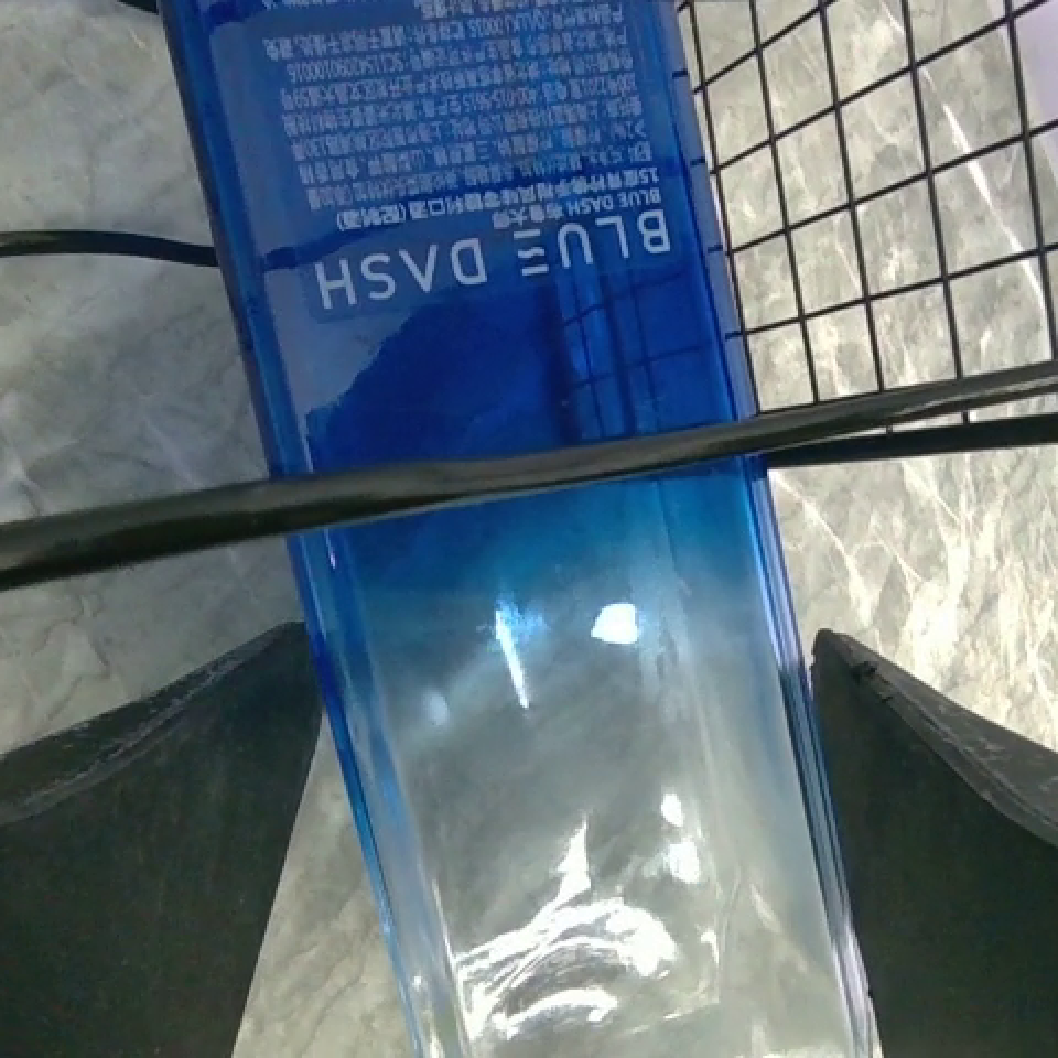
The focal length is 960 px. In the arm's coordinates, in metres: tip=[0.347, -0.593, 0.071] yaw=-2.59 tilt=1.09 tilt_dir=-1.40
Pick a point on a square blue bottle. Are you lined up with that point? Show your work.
Square blue bottle: pixel (448, 142)
Where the gripper would land if lowered vertically: (567, 646)
Offset right in the picture ≈ -0.037 m
Offset up in the picture ≈ 0.059 m
Picture right, in the arm's axes = (cos(yaw), sin(yaw)) = (cos(-2.59), sin(-2.59)) = (-0.852, -0.524)
Picture up, in the arm's axes = (-sin(yaw), cos(yaw)) = (0.524, -0.852)
Move = offset right × picture right + offset up × picture up = -0.037 × (-0.852, -0.524) + 0.059 × (0.524, -0.852) = (0.062, -0.031) m
New position = tip + move = (0.347, -0.593) + (0.062, -0.031) = (0.409, -0.624) m
Length of the move = √(0.062² + (-0.031)²) = 0.069 m
Lined up (within 0.02 m)? 0.069 ≥ 0.02, so no
